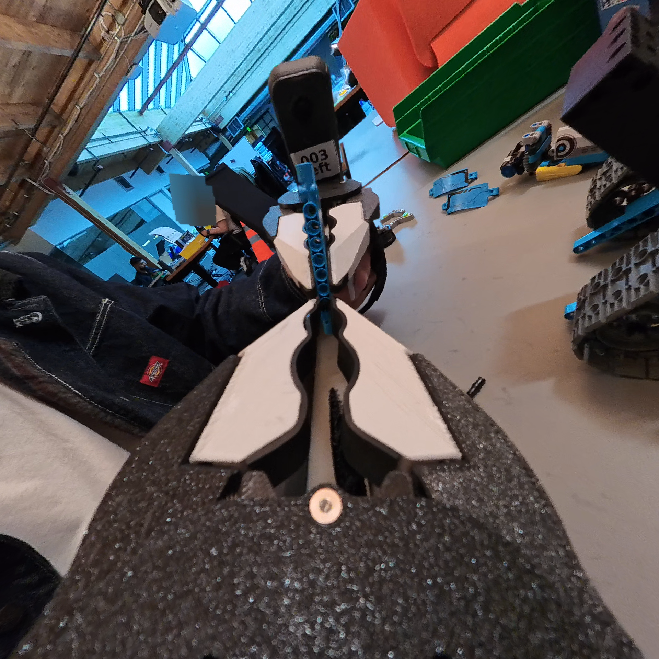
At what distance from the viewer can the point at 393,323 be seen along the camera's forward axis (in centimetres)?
30.3

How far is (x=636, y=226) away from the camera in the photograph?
0.197 metres

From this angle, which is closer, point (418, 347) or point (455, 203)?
point (418, 347)

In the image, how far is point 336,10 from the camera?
463.5 centimetres

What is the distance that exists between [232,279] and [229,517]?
4440 millimetres

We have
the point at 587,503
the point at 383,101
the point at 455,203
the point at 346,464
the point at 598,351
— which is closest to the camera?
the point at 587,503

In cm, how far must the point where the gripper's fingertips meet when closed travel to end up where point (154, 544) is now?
12.1

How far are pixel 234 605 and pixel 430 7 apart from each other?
780 millimetres

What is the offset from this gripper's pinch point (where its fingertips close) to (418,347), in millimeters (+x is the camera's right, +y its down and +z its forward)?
(84, 32, 106)

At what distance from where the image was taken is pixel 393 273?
1.201 ft

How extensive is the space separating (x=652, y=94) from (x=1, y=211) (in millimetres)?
7352

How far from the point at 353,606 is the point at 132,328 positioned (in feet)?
1.358

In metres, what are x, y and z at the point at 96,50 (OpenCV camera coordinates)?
(-3.158, -3.787, 3.755)

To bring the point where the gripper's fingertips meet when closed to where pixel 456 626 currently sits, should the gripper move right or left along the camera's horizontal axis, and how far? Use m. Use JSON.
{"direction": "right", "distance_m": 0.019}

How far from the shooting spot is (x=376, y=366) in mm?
90

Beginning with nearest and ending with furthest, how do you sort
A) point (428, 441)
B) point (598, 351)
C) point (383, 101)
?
point (428, 441), point (598, 351), point (383, 101)

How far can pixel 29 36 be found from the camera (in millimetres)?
2998

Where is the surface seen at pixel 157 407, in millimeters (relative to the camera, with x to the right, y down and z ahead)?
(-209, 94, 335)

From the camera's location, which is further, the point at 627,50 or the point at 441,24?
the point at 441,24

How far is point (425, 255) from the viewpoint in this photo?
34.9cm

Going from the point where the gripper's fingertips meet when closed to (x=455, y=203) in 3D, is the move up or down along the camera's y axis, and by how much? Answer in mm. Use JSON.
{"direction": "up", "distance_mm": 150}

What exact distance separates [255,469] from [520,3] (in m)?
0.834

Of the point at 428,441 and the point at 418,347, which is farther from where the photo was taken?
the point at 418,347

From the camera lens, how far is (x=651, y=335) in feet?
0.461

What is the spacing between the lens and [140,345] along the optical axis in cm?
36.0

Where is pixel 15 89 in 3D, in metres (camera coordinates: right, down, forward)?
(-4.045, -3.095, 3.559)

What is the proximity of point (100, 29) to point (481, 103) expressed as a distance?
582.3 cm
